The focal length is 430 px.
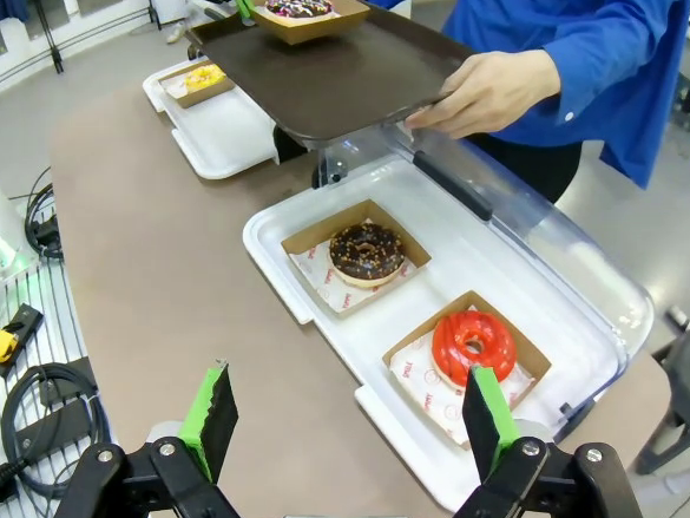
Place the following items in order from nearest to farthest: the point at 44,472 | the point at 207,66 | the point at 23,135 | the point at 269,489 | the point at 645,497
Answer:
the point at 269,489 → the point at 44,472 → the point at 207,66 → the point at 645,497 → the point at 23,135

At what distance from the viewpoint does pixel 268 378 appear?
1.494 feet

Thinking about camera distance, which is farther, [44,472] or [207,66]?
[207,66]

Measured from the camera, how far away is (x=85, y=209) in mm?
628

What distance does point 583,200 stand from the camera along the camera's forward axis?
193.7cm

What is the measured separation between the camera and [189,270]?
1.796 ft

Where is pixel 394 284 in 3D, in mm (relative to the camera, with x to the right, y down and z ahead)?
(59, 31, 501)

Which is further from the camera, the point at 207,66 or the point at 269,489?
the point at 207,66

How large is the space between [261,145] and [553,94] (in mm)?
476

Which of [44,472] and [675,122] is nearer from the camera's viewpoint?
[44,472]

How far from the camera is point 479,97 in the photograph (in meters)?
0.386

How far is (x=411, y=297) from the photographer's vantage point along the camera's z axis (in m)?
0.512

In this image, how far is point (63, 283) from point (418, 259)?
67.4cm

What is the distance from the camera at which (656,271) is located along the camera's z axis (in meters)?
1.642

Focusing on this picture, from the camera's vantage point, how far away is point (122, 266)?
1.813ft

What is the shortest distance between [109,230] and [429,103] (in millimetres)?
505

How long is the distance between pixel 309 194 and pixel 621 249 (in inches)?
69.88

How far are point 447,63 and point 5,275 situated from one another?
0.921 meters

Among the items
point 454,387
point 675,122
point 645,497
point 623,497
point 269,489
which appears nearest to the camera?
point 623,497

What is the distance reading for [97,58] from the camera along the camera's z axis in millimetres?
2852

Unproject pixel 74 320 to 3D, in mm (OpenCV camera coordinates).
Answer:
(-491, 112, 663)

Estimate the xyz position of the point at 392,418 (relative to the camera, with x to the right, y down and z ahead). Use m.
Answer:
(0.047, 0.159, 0.403)

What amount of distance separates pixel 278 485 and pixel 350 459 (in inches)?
3.06
